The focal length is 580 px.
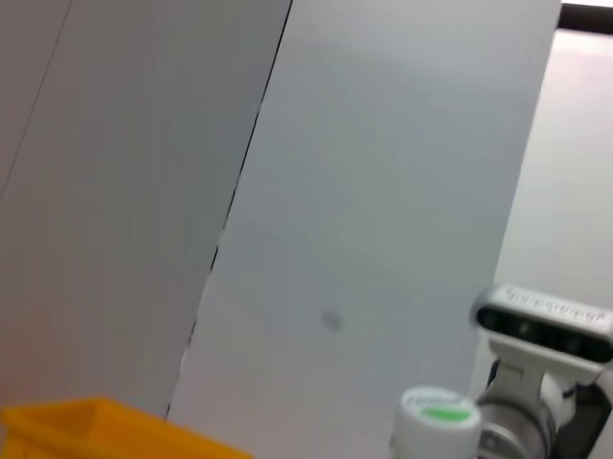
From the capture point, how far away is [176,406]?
0.85 metres

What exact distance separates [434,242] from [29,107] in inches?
21.35

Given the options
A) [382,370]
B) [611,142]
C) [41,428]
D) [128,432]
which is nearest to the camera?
[41,428]

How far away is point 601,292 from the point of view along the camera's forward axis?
93.45 inches

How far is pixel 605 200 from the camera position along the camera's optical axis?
2.33m

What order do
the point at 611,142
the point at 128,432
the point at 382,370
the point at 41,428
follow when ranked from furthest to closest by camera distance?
the point at 611,142
the point at 382,370
the point at 128,432
the point at 41,428

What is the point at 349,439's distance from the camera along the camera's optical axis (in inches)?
31.59

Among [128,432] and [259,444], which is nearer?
[128,432]

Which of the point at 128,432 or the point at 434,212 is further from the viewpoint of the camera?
the point at 434,212

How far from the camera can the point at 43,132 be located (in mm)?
532

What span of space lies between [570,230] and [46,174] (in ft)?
7.38

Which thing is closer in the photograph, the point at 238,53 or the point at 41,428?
the point at 41,428

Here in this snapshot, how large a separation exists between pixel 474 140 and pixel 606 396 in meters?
1.57

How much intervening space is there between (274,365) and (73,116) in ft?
1.47

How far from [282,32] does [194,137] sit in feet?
0.92

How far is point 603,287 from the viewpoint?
7.785 ft

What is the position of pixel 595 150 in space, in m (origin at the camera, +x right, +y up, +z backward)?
(1.182, 0.328, -2.360)

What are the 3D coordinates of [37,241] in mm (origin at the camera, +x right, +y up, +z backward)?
(-246, -9, -553)

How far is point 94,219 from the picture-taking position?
617 mm

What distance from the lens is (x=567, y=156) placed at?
2.37 meters

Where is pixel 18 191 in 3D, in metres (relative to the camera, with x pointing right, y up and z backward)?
(-0.248, 0.036, -0.521)

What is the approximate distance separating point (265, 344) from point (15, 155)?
0.45m

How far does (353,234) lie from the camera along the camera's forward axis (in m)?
0.85
